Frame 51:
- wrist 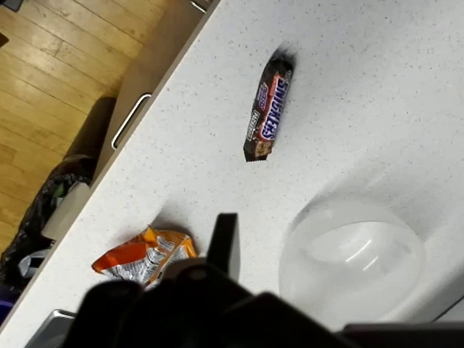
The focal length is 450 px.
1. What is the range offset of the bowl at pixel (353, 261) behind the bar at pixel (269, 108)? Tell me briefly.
Roughly 0.172 m.
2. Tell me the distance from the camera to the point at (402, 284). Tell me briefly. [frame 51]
Close to 0.674 m.
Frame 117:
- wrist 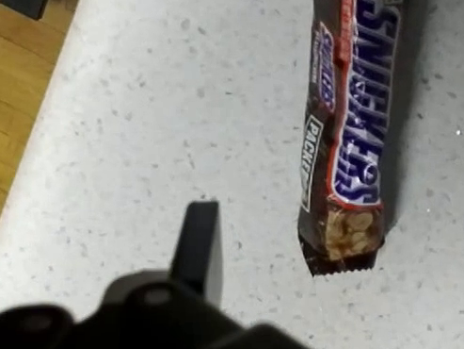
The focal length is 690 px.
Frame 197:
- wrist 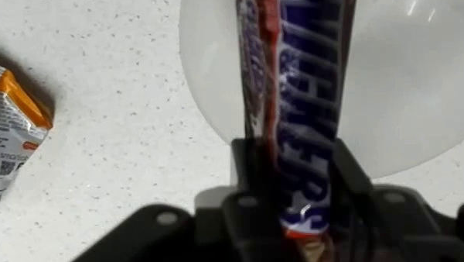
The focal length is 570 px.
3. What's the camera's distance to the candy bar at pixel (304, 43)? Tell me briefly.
0.141 m or so.
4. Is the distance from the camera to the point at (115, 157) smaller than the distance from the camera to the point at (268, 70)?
no
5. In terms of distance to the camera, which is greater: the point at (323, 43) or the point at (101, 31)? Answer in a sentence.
The farther one is the point at (101, 31).
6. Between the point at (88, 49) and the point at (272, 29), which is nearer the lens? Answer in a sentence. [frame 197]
That would be the point at (272, 29).
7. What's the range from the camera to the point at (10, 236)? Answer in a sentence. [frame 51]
Its depth is about 1.775 m.
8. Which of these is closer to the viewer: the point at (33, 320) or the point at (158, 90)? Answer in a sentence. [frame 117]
The point at (33, 320) is nearer the lens.
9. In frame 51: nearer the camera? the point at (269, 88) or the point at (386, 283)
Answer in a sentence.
That's the point at (269, 88).
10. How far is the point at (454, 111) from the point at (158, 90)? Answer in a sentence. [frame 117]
I get 0.111 m.
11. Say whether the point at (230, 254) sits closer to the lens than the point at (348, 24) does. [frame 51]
yes
